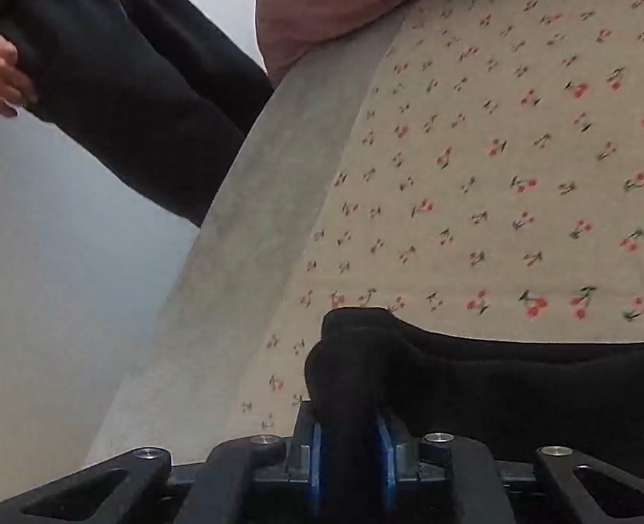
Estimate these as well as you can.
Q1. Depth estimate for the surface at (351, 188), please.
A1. Depth: 43.8 cm.

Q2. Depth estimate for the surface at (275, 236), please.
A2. Depth: 48.8 cm.

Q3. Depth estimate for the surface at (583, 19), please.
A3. Depth: 32.1 cm.

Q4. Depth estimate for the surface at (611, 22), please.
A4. Depth: 29.9 cm.

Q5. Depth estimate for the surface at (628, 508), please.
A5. Depth: 6.9 cm.

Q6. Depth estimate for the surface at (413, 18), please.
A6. Depth: 50.8 cm.

